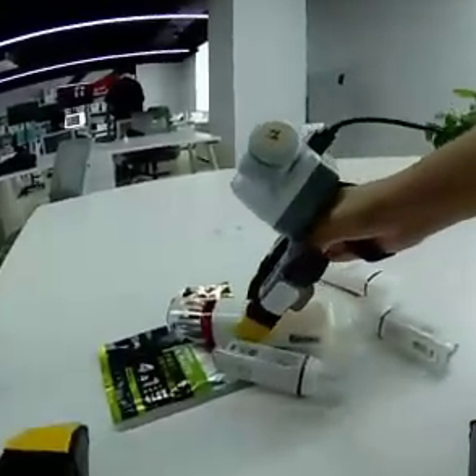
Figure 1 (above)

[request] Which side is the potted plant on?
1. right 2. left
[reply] 1.
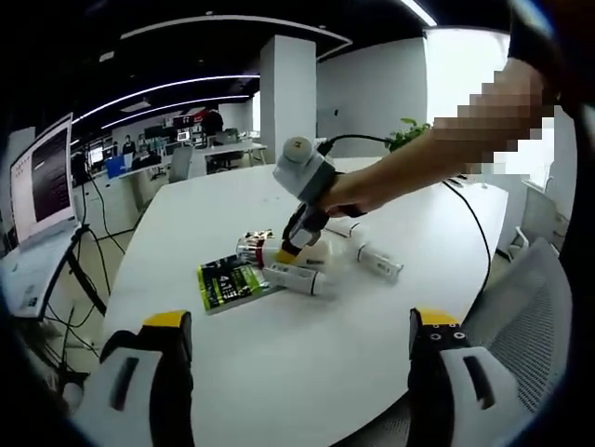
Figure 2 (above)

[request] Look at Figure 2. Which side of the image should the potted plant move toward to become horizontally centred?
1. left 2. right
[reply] 1.
